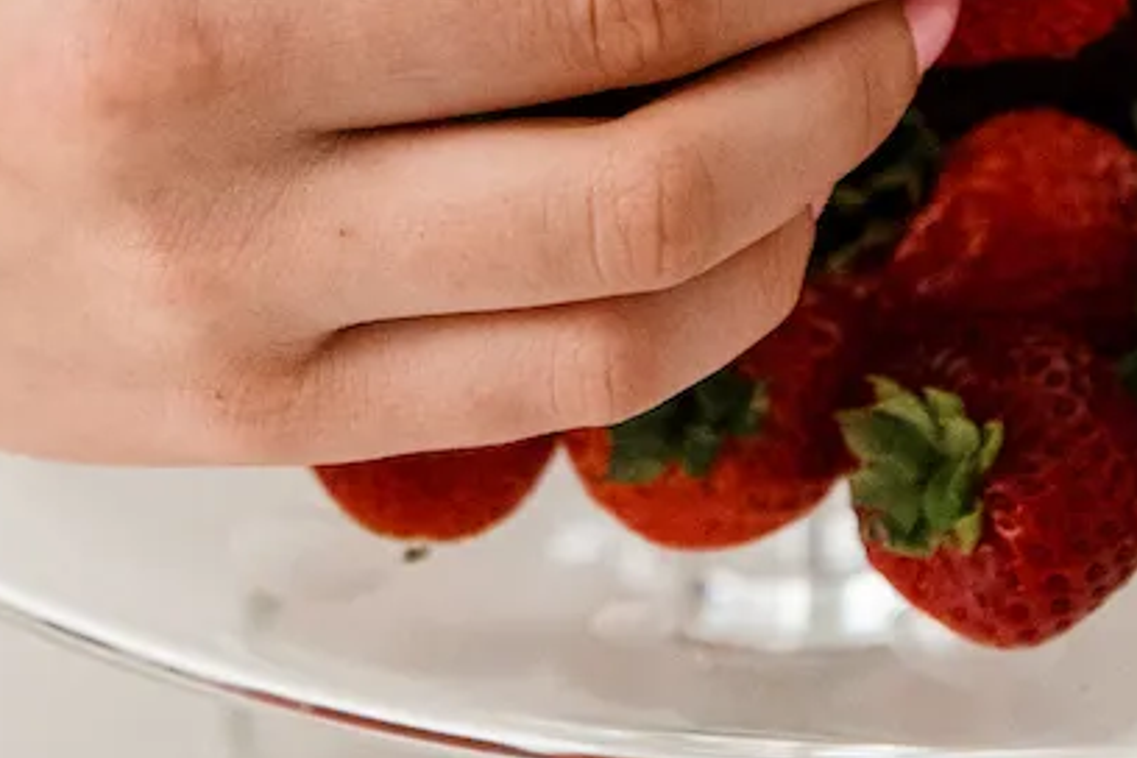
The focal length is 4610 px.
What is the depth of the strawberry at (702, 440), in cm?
46.9
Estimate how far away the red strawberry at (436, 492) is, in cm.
47.6
